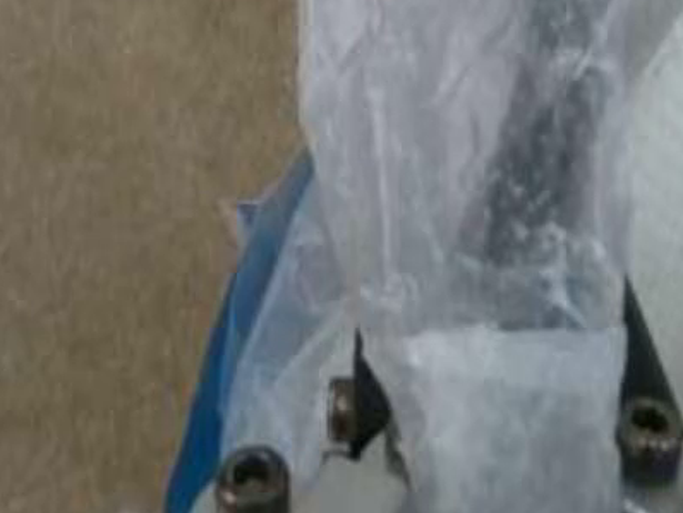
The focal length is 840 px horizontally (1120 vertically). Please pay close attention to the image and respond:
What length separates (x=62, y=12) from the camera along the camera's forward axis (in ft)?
1.448

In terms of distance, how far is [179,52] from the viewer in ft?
1.429

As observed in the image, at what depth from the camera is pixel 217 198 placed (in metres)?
0.408

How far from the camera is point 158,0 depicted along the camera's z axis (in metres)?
0.447

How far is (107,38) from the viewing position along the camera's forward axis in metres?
0.437
